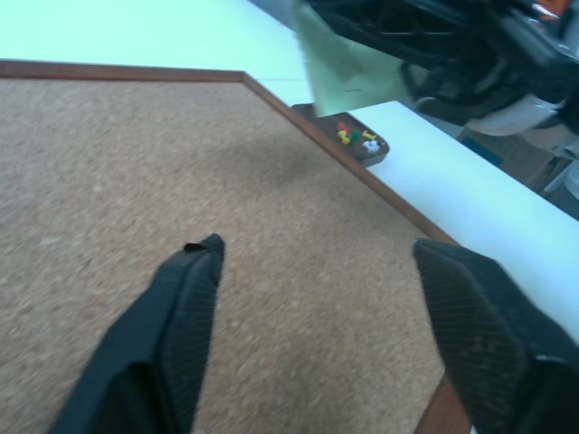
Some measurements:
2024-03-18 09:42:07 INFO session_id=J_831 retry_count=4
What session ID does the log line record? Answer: The log line records the session ID J_831.
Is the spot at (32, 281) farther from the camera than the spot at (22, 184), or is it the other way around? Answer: The farther one is the spot at (22, 184).
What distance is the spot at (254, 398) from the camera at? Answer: The camera is 118 millimeters from the spot at (254, 398).
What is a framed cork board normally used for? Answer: Pinning up notes and papers.
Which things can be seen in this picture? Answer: In view are a framed cork board, a pale green note, a small dark tray of colourful pieces, a white tabletop, a robot arm and dark gripper fingers.
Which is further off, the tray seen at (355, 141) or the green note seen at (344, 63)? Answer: The farther one is the tray.
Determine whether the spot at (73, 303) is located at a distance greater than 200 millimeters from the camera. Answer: no
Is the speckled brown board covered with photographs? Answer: No, it's bare.
